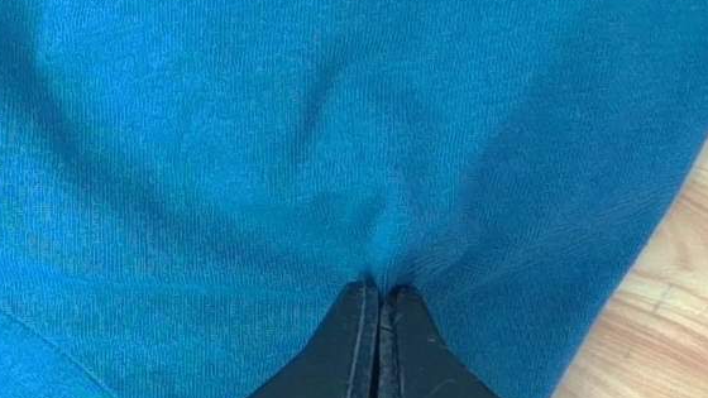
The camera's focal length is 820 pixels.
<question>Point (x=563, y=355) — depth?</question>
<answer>159 mm</answer>
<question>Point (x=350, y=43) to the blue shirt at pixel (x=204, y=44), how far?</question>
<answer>26 mm</answer>
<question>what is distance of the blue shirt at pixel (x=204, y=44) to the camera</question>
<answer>146 mm</answer>
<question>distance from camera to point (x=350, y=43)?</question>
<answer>145 mm</answer>
